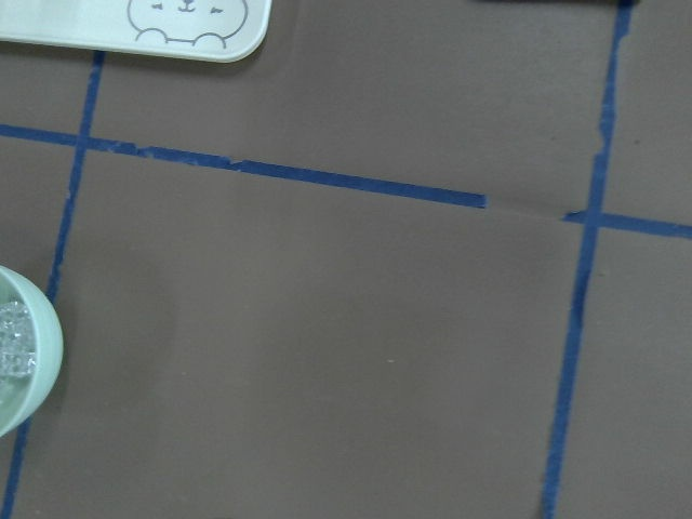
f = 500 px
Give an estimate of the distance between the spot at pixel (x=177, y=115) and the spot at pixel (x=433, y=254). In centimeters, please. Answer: 23.1cm or so.
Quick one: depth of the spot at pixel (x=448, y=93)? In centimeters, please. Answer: 36.8cm.
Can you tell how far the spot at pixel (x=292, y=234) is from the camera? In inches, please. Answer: It's 14.9in away.
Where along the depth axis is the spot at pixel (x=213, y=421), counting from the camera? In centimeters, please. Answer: Close to 37.7cm.
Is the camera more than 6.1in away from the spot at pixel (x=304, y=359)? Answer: yes
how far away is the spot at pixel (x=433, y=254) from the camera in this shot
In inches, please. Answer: 14.2in from the camera.
